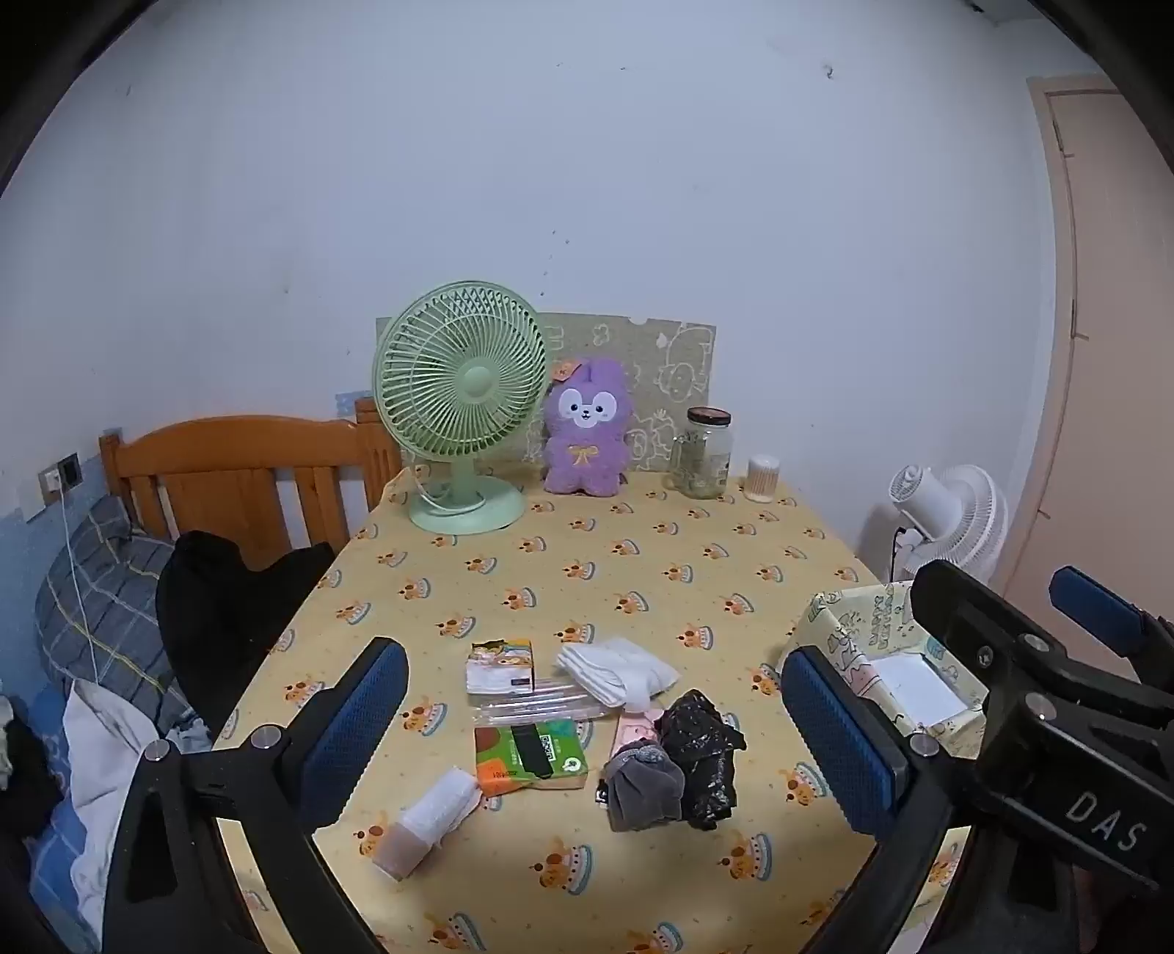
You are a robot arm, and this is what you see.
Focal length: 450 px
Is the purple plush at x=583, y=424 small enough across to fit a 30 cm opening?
yep
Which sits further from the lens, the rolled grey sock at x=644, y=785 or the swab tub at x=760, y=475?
the swab tub
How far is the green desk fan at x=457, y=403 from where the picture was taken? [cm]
47.4 cm
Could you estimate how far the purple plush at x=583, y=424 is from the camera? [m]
0.688 m
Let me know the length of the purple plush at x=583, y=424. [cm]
22.3 cm
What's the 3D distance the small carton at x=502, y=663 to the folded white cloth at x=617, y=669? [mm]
86 mm
